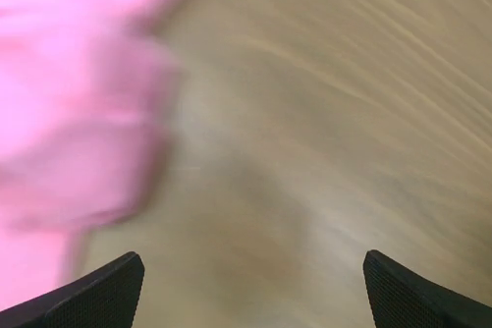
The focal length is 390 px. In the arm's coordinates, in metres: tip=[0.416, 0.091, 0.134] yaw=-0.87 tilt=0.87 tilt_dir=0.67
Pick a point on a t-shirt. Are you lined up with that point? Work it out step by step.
T-shirt: pixel (37, 138)
Going straight down, the gripper lands at: (252, 237)
Error right in the picture ≈ -0.147 m
Error up in the picture ≈ 0.071 m
Picture right, in the arm's axes = (cos(yaw), sin(yaw)) = (cos(-0.87), sin(-0.87)) = (0.645, -0.764)
Picture up, in the arm's axes = (-sin(yaw), cos(yaw)) = (0.764, 0.645)
Move = error right × picture right + error up × picture up = -0.147 × (0.645, -0.764) + 0.071 × (0.764, 0.645) = (-0.041, 0.158) m
Target = tip + move = (0.416, 0.091) + (-0.041, 0.158) = (0.375, 0.249) m
Distance to move = √((-0.041)² + 0.158²) = 0.163 m
Lined up (within 0.02 m)? 0.163 ≥ 0.02, so no
